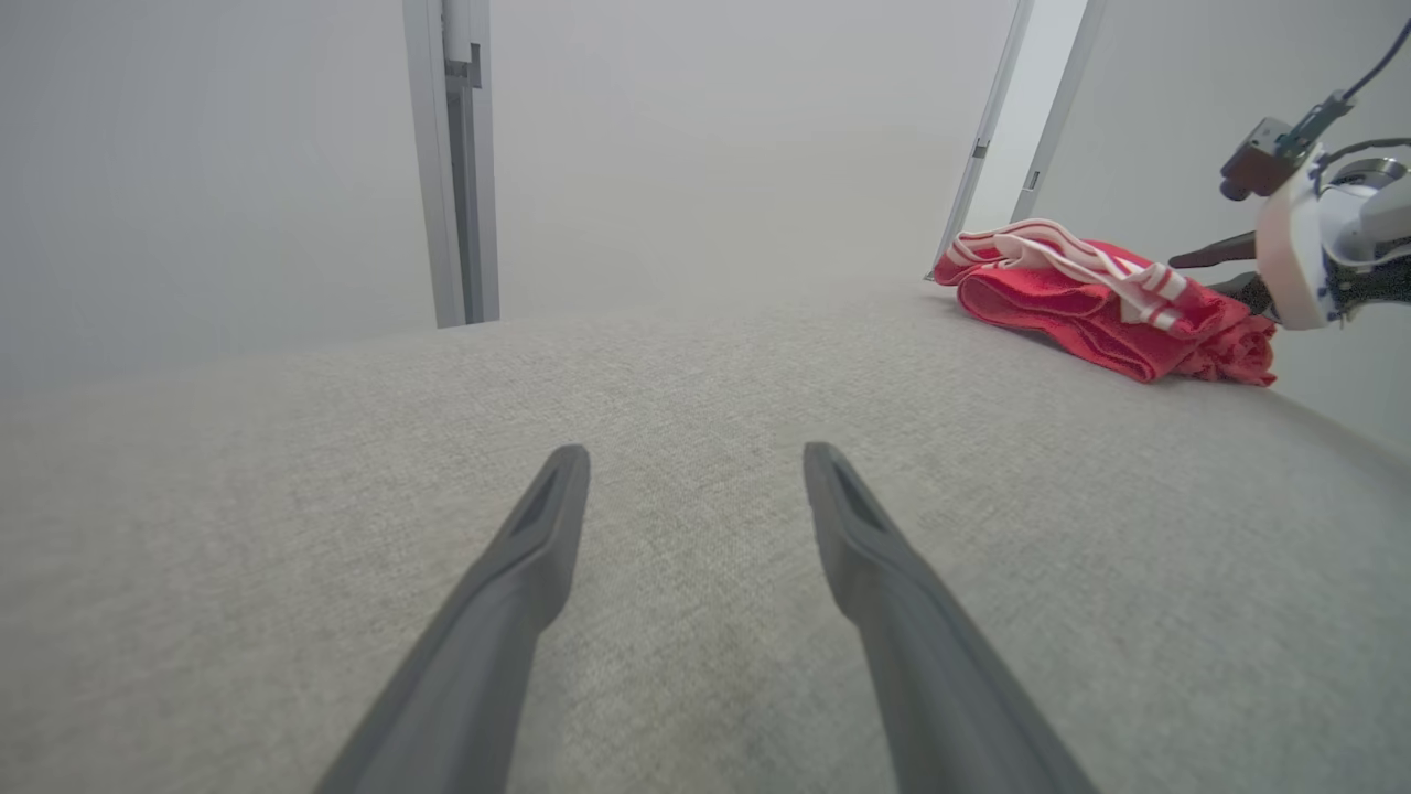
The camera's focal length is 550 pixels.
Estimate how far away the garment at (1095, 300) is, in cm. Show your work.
Actual span ≈ 21.0 cm
Opposite edges: (951, 245), (1268, 367)
Span in the image = √((1268 − 951)² + (367 − 245)²) = 340 px
Distance = focal length × actual span ÷ span in the image = 550 × 21.0 ÷ 340 = 34.0 cm
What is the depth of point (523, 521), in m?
0.085
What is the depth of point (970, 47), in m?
0.866
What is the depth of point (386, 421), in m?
0.181
